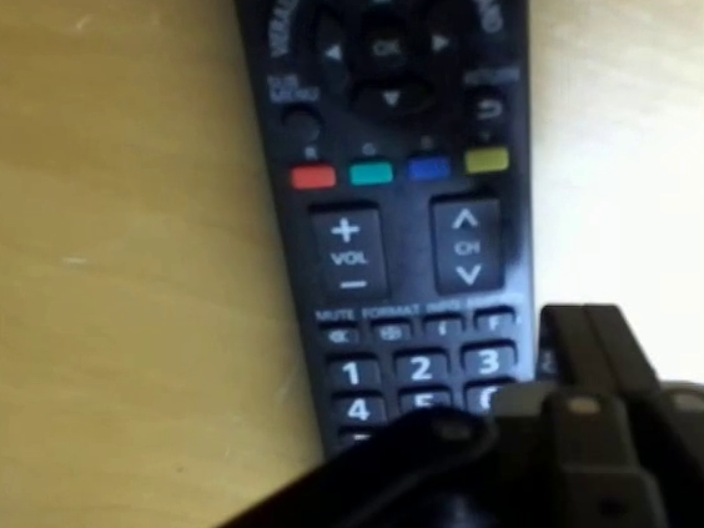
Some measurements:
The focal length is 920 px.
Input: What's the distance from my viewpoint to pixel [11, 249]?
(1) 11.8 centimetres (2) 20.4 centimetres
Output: 2
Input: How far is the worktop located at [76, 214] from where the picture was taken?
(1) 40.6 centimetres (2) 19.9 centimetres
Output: 2
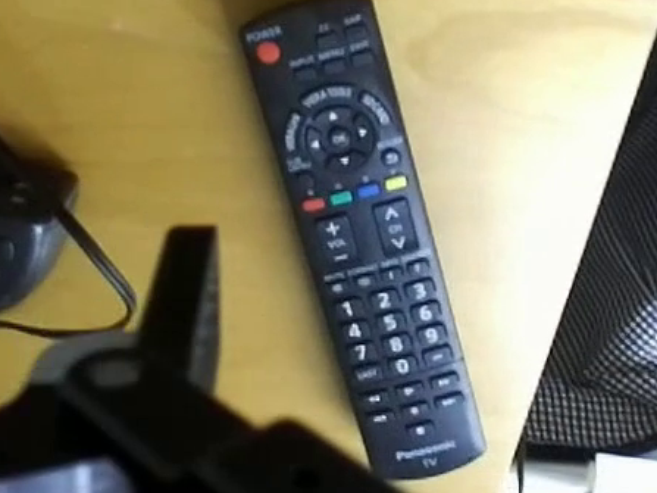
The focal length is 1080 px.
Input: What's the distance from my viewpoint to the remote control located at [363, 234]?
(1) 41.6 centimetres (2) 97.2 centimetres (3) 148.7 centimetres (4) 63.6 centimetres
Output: 1
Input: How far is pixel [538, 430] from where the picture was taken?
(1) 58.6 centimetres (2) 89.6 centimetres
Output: 2
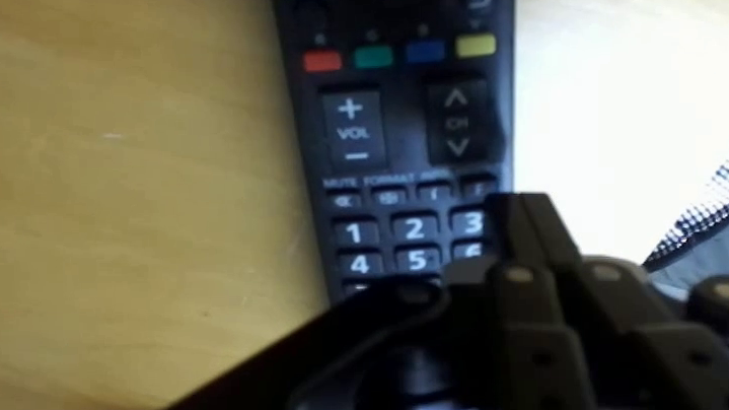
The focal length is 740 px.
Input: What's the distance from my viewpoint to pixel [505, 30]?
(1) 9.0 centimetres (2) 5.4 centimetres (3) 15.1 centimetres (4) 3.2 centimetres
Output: 3
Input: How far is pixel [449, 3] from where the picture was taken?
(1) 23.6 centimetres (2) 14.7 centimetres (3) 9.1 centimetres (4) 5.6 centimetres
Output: 2
